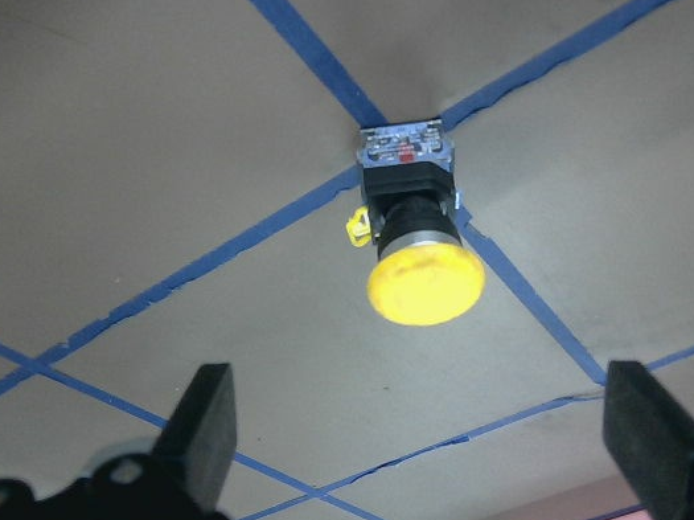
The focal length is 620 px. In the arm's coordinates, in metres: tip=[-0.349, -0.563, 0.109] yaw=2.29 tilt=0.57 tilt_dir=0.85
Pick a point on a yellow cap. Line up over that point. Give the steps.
Yellow cap: pixel (424, 285)
Where the gripper would land: (396, 228)
Gap right in the picture ~ 0.008 m
Gap up in the picture ~ -0.014 m
Picture right, in the arm's axes = (cos(yaw), sin(yaw)) = (cos(2.29), sin(2.29)) = (-0.659, 0.752)
Picture up, in the arm's axes = (-sin(yaw), cos(yaw)) = (-0.752, -0.659)
Move = gap right * picture right + gap up * picture up = 0.008 * (-0.659, 0.752) + (-0.014) * (-0.752, -0.659) = (0.005, 0.015) m
Target = tip + move = (-0.349, -0.563) + (0.005, 0.015) = (-0.344, -0.548) m
Distance to move = sqrt(0.005**2 + 0.015**2) = 0.016 m
Lined up before the move (within 0.02 m)? 0.016 < 0.02, so yes
